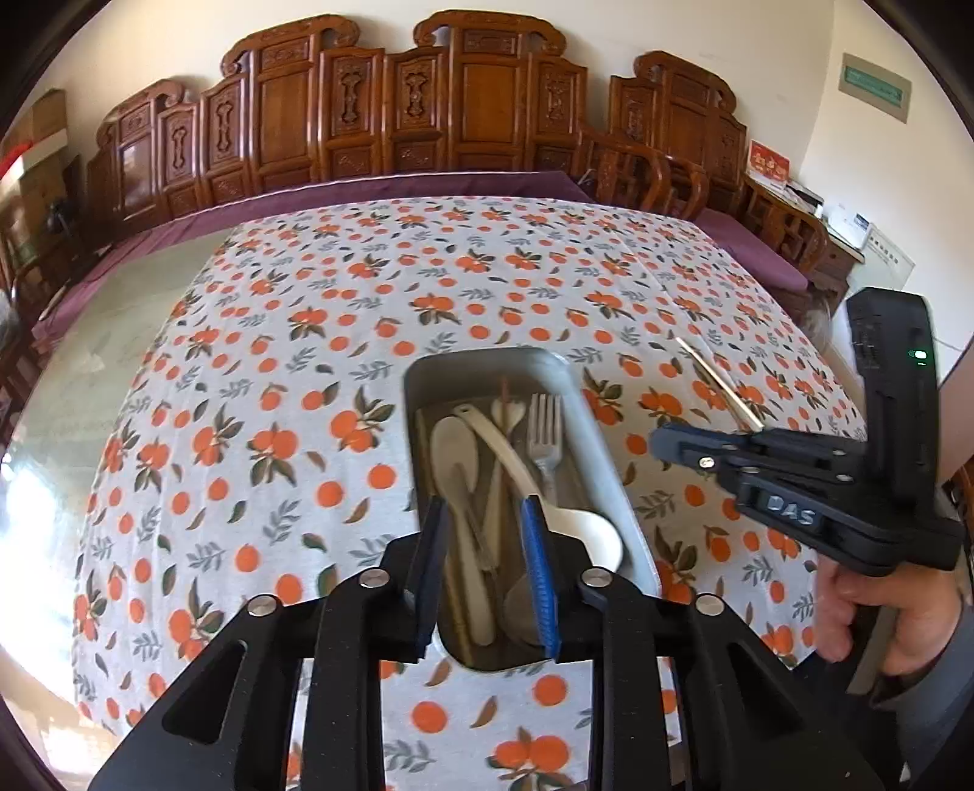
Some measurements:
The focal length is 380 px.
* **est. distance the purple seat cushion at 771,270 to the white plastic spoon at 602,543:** 1199 millimeters.
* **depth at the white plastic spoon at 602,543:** 213 millimeters.
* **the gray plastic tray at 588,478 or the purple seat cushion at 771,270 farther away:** The purple seat cushion.
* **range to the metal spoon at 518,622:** 195 millimeters.
